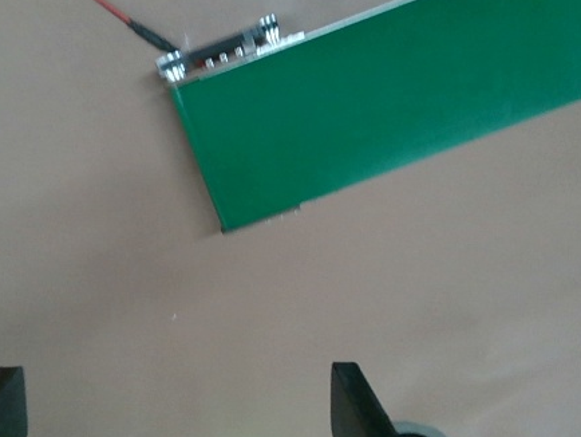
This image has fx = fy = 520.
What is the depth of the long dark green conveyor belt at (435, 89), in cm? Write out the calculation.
True size ≈ 14.3 cm
Endpoints: (403, 2), (456, 144)
Size in the image = √((456 - 403)² + (144 - 2)²) = 152 px
Distance = focal length · true size / size in the image = 520 · 14.3 / 152 = 48.9 cm
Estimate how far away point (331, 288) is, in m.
0.610
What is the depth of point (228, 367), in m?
0.630
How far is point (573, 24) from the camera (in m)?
0.477
